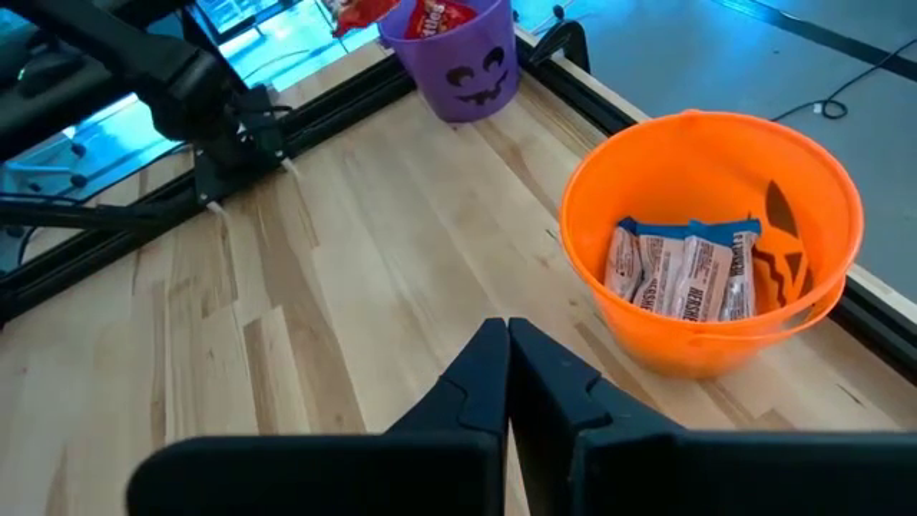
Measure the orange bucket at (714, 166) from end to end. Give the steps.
Physical size: about 14.2 cm
Edge pixels: (593, 294), (838, 164)
Apparent size = sqrt((838 - 593)^2 + (294 - 164)^2) = 277 px
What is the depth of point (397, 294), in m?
0.426
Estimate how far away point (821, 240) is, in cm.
25.0
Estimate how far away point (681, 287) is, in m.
0.298
